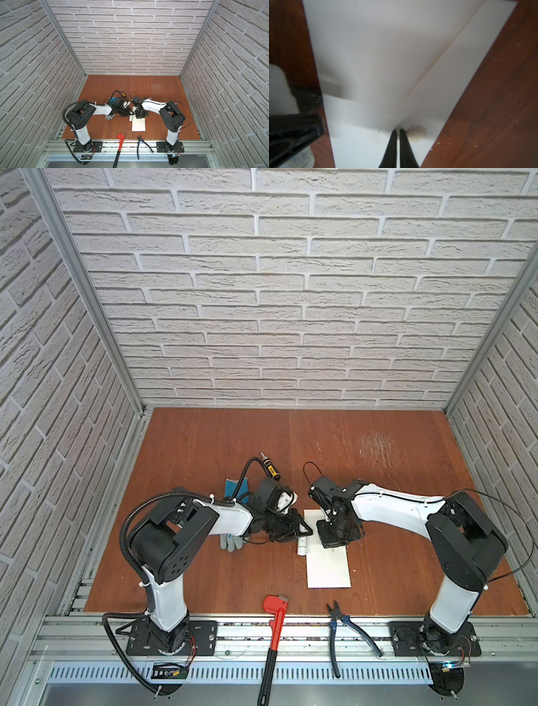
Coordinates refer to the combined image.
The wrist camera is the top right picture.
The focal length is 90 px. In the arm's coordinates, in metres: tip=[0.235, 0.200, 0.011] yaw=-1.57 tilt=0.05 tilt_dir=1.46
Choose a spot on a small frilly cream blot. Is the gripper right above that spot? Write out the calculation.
Small frilly cream blot: at (417, 133)
Where the gripper would land: (396, 134)
Offset right in the picture ≈ 0.021 m
Offset up in the picture ≈ 0.004 m
Picture right, in the arm's axes = (cos(yaw), sin(yaw)) = (cos(-1.57), sin(-1.57)) = (0.001, -1.000)
Picture up, in the arm's axes = (-sin(yaw), cos(yaw)) = (1.000, 0.001)
Move = offset right * picture right + offset up * picture up = 0.021 * (0.001, -1.000) + 0.004 * (1.000, 0.001) = (0.004, -0.021) m
New position = tip + move = (0.235, 0.200) + (0.004, -0.021) = (0.239, 0.179) m
Distance to move = sqrt(0.004^2 + (-0.021)^2) = 0.021 m
Lined up (within 0.02 m)? 0.021 >= 0.02, so no
